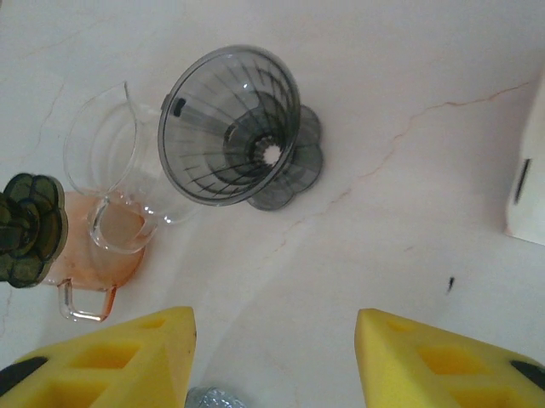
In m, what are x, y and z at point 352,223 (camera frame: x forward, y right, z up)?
(0.254, 0.061, -0.014)

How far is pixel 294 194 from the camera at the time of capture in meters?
0.267

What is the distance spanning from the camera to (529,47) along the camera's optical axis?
0.219 metres

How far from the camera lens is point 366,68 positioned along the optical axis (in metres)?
0.263

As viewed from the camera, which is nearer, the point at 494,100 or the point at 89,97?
the point at 494,100

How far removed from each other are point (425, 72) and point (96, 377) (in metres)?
0.268

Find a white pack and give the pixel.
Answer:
[530, 170]

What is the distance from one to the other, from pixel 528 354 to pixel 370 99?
0.197 m

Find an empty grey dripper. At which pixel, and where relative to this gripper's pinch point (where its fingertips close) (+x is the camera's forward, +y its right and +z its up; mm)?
(238, 127), offset (172, -27, 94)

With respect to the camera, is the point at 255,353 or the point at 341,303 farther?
the point at 255,353

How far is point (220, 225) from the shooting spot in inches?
11.89

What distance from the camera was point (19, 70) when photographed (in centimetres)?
47.8

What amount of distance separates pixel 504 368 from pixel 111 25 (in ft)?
1.593

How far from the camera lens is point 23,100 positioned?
46.4cm

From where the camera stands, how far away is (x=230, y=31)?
0.325 metres

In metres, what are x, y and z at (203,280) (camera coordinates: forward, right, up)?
(0.302, -0.060, -0.070)

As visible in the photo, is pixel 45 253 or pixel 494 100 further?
pixel 45 253

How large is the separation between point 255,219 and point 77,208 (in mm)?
149

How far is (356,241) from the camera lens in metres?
0.251

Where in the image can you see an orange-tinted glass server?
(83, 253)
